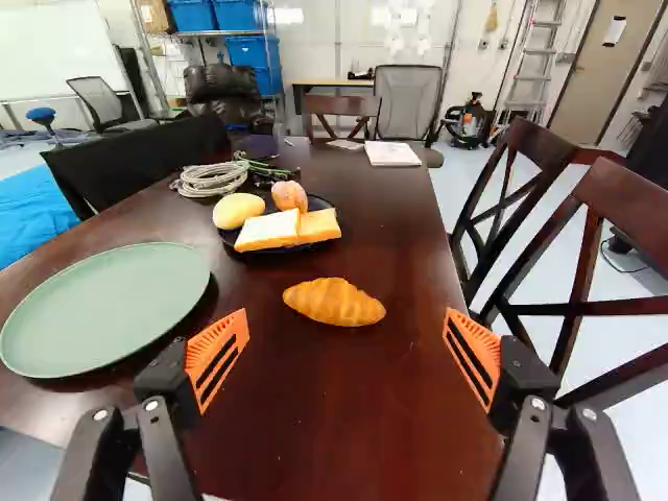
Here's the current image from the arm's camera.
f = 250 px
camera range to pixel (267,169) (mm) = 737
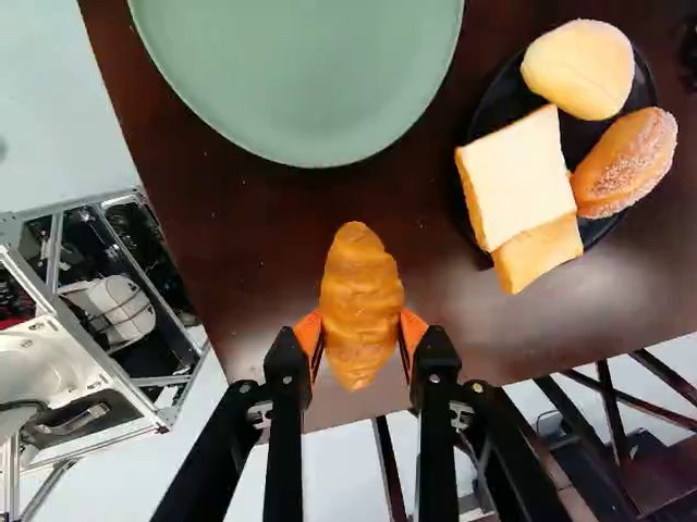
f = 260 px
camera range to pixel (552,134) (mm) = 249
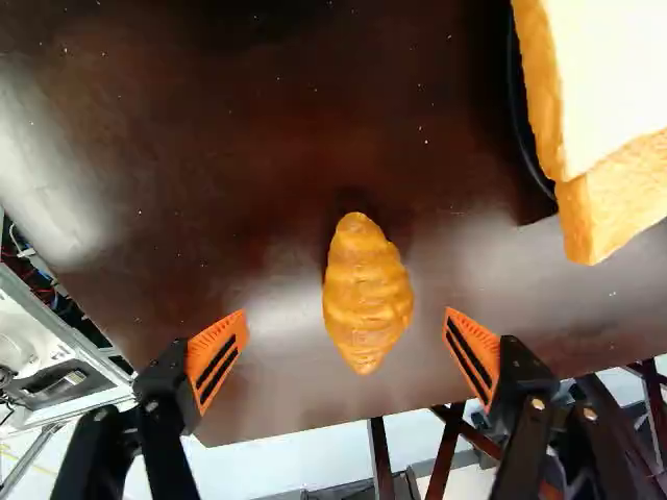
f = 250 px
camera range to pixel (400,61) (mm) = 129
